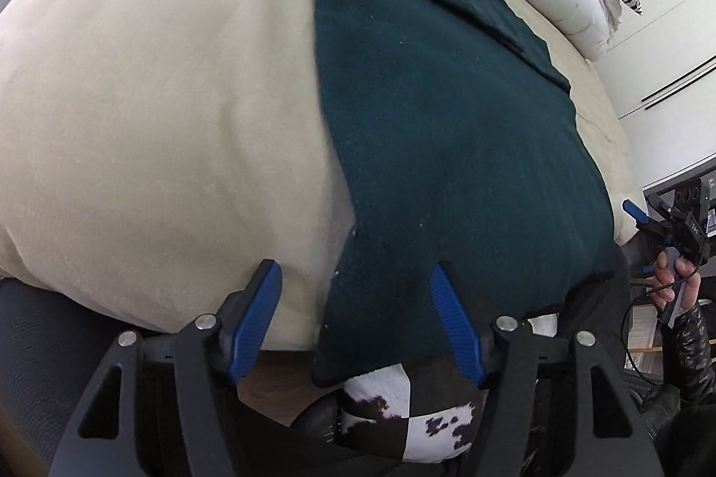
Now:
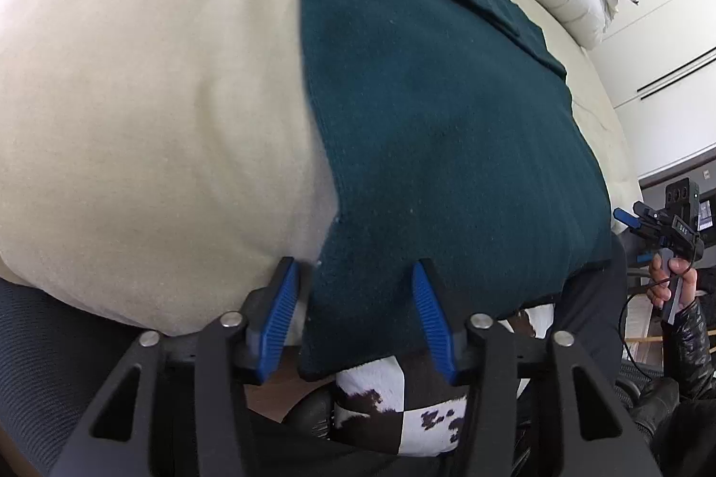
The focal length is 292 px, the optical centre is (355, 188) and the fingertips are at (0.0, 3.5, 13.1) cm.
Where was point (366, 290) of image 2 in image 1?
[379, 299]
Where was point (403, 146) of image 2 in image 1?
[413, 164]
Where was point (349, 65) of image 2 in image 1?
[362, 86]
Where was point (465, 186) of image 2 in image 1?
[470, 202]
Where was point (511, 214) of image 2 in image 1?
[514, 228]
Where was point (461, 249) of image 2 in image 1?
[465, 261]
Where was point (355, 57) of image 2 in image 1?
[367, 78]
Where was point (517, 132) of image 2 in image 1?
[521, 148]
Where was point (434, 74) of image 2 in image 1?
[441, 94]
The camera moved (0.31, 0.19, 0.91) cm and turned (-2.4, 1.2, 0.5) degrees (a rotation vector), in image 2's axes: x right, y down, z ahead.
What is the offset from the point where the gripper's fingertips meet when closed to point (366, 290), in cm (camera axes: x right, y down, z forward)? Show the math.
Match in image 1: (379, 299)
Lens distortion: small
Corrected for the turn = (379, 299) rotated by (2.4, -1.2, -0.5) degrees = (373, 285)
Shift in x = 373 - 366 = 7 px, too small to triangulate
Depth by eye ≈ 11.5 cm
Right of the camera ≈ 0.4 cm
Down from the camera ≈ 4.2 cm
Offset = (right, down, depth) - fingertips = (0.4, 4.2, 11.5) - (0.0, 3.5, 13.1) = (0.4, 0.7, -1.6) cm
Between the fingers? yes
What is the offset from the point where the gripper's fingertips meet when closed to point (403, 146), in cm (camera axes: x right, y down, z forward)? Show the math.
Match in image 1: (413, 164)
Lens distortion: small
Corrected for the turn = (413, 164) rotated by (2.4, -1.2, -0.5) degrees = (407, 151)
Shift in y = 151 - 146 = 5 px, too small to triangulate
Depth by eye ≈ 13.7 cm
Right of the camera = (x - centre x) · depth / focal length = (403 - 355) · 13.7 / 292 = 2.3 cm
Down from the camera = (y - centre y) · depth / focal length = (146 - 188) · 13.7 / 292 = -2.0 cm
Offset = (right, down, depth) - fingertips = (2.3, -2.0, 13.7) - (0.0, 3.5, 13.1) = (2.3, -5.5, 0.6) cm
Between the fingers? no
